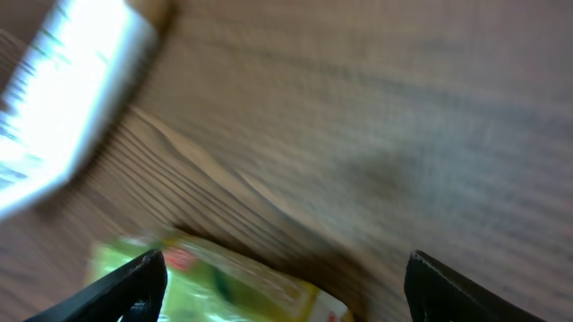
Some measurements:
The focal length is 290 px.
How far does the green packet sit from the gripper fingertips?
Approximately 5.4 cm.
